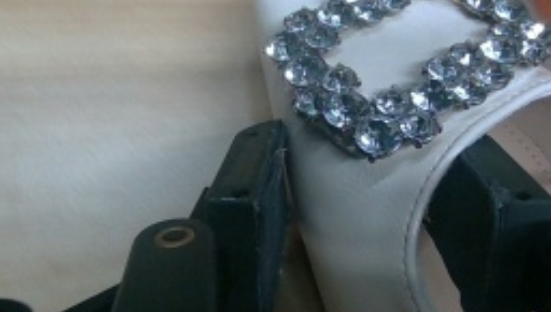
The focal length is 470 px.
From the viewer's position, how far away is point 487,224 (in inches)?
2.81

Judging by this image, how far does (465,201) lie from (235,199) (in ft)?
0.130

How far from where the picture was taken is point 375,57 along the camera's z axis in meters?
0.091

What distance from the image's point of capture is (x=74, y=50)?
0.131 metres

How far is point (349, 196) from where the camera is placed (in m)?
0.082

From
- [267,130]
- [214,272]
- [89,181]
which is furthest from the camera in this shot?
[89,181]

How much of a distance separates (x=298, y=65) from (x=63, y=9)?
0.082 metres

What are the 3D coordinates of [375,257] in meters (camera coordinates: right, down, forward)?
(0.017, 0.017, 0.077)

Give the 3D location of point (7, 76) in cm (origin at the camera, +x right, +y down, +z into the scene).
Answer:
(-6.9, -2.1, 12.6)

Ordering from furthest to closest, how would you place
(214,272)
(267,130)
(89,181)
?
(89,181), (267,130), (214,272)

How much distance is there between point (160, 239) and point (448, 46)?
0.212ft

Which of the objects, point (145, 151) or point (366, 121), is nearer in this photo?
point (366, 121)

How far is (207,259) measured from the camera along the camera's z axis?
6.6 centimetres

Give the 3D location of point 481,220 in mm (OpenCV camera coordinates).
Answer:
(34, 11, 74)

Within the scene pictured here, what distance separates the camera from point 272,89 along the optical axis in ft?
0.360

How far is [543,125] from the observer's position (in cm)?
11.6

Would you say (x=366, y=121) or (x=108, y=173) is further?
(x=108, y=173)

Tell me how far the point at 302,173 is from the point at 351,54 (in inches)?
1.02

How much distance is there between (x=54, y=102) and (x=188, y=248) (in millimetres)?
76

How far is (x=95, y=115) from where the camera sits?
4.91 inches

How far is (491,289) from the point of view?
0.237 feet

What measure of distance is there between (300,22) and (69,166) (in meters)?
0.067

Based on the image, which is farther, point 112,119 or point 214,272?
point 112,119
